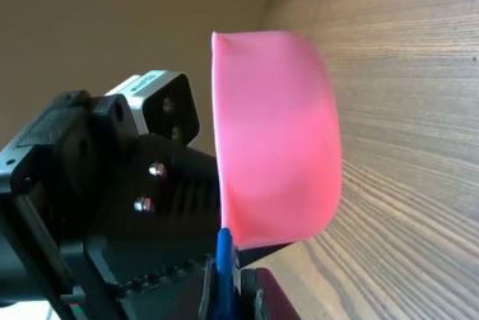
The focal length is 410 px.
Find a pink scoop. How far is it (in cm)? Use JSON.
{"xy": [274, 96], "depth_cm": 11.0}
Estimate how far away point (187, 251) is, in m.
0.14
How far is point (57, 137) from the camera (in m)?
0.14
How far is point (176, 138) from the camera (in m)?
0.23
